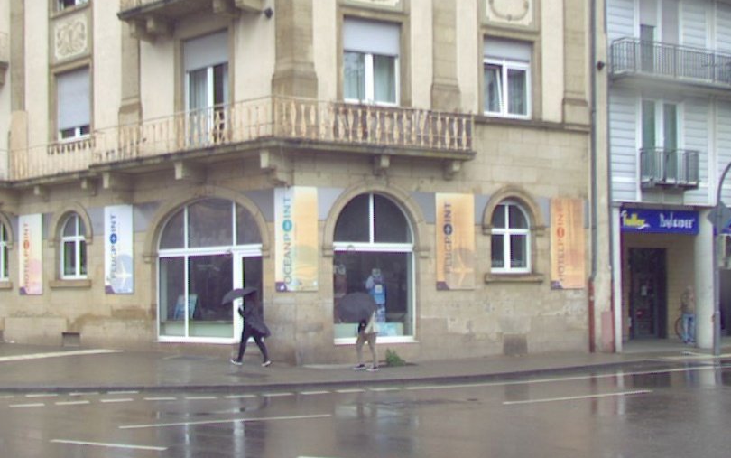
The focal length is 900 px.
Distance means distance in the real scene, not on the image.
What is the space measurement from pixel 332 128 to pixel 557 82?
6773 mm

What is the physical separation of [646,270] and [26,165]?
987 inches

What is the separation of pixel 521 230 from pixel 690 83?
5763 mm

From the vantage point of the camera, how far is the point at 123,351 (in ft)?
73.2

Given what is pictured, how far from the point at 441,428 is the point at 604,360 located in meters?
5.24

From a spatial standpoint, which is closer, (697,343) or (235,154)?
(235,154)

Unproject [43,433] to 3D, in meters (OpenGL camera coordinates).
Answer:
(-8.96, -5.54, -24.08)

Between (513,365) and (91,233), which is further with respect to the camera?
(91,233)

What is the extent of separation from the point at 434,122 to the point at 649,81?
23.4 ft

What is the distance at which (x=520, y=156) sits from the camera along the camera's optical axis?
74.4ft

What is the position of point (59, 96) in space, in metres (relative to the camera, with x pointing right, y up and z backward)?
(-8.58, 3.61, -24.60)

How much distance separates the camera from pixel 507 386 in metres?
22.0

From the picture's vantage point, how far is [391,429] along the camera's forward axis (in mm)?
20476

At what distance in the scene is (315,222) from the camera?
19586 millimetres

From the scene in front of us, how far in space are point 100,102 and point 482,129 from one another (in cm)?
985

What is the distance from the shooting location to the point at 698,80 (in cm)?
2654

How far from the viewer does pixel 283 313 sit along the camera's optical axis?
19.5 m

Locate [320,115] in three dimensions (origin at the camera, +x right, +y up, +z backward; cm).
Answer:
(-100, 241, -1989)

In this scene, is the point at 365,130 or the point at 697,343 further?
the point at 697,343

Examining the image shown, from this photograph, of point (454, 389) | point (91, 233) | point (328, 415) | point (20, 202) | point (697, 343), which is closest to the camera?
point (328, 415)

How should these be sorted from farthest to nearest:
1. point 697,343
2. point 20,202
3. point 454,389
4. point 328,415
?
point 697,343 → point 20,202 → point 454,389 → point 328,415

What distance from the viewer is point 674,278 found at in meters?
31.3

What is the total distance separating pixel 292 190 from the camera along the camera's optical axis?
19465 mm
